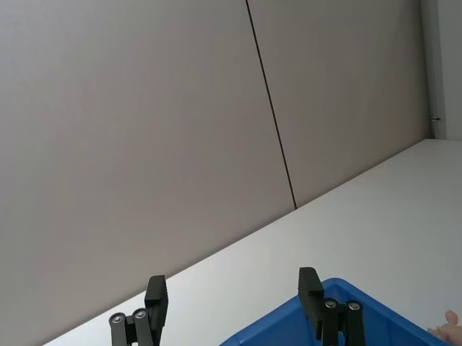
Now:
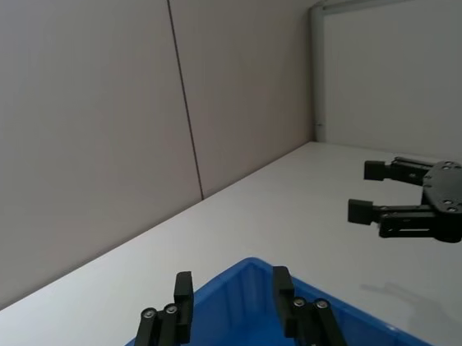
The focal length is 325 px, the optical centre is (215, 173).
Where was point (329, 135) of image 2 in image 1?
[449, 131]
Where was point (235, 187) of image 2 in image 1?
[331, 195]
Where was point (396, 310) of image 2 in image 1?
out of view
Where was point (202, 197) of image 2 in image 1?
[295, 206]
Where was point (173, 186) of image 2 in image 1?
[263, 195]
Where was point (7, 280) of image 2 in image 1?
[114, 282]
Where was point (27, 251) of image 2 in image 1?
[128, 257]
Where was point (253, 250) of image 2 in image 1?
[346, 267]
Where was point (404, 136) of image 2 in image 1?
out of view
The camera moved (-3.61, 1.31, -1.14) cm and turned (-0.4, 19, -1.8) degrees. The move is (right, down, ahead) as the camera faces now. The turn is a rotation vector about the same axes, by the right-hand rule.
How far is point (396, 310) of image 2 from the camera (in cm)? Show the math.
Same point in image 1: out of view, so can't triangulate
Estimated depth ≈ 35.8 cm
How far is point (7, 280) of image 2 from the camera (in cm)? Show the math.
Same point in image 1: (114, 282)
Lens distortion: small
Without the rotation = (114, 282) rotated by (0.4, -19, 1.8) degrees = (-27, 294)
Shift in x = -27 - 7 = -34 px
Pixels from centre = -27 - 215 = -242 px
Depth = (focal length * move right - pixels from centre * move ahead) / shift = (325 * (-3.61) - (-242) * (-1.14)) / (-34) = (-1173.25 - 275.88) / (-34) = -1449.13 / (-34) = 42.6 cm
